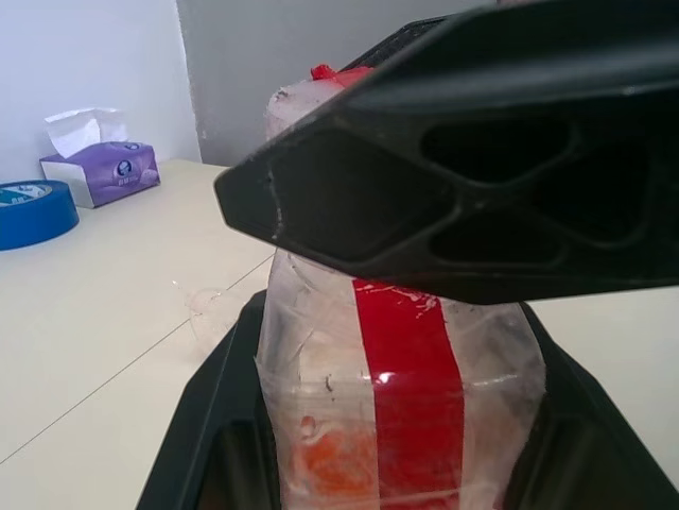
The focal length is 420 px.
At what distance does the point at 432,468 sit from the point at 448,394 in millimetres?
12

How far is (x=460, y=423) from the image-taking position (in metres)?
0.057

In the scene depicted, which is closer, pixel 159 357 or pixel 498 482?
pixel 498 482

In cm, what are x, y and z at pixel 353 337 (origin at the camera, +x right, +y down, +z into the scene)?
(0.2, 1.2, 6.2)

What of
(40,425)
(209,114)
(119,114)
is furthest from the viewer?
(209,114)

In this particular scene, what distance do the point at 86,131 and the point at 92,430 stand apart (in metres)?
0.478

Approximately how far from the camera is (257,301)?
0.075 meters

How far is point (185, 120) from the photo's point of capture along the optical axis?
77.9cm

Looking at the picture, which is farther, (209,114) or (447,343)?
(209,114)

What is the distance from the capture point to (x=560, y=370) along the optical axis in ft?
0.204

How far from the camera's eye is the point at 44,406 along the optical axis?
0.254 meters

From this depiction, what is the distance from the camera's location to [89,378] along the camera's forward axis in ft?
0.900

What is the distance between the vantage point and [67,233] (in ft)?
1.606

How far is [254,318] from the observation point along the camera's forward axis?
0.236ft

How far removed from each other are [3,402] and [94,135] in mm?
436

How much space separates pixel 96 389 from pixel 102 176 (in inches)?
15.06

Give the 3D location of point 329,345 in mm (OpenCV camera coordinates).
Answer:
(-2, 13, 61)
